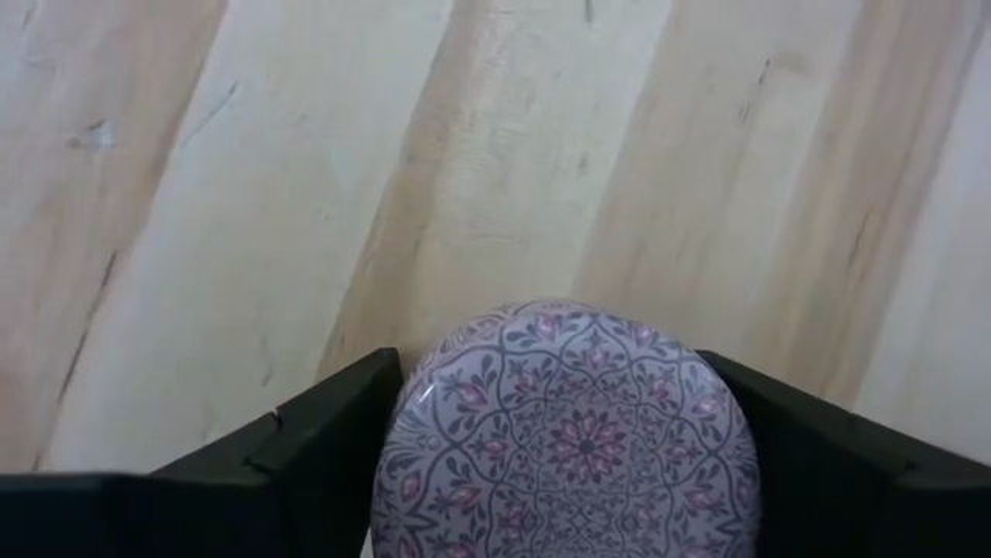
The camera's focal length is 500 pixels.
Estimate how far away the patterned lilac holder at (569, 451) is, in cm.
7.6
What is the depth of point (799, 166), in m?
0.112
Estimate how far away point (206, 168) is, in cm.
9.9
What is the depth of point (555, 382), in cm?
7.3
